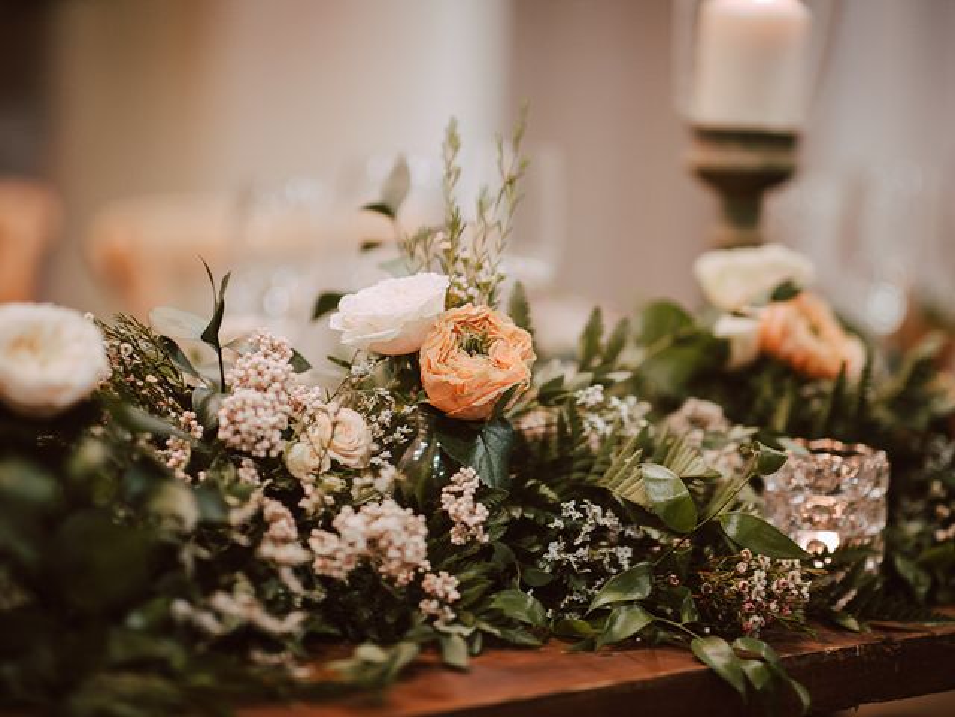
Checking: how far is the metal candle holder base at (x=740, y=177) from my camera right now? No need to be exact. 49 in.
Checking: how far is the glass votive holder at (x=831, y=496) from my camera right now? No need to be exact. 38 in.
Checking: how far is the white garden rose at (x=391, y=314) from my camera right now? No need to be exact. 35 in.
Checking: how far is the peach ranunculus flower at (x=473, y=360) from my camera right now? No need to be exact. 35 in.
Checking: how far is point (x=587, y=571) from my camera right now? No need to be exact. 36 in.
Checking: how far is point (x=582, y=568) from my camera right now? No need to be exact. 36 in.
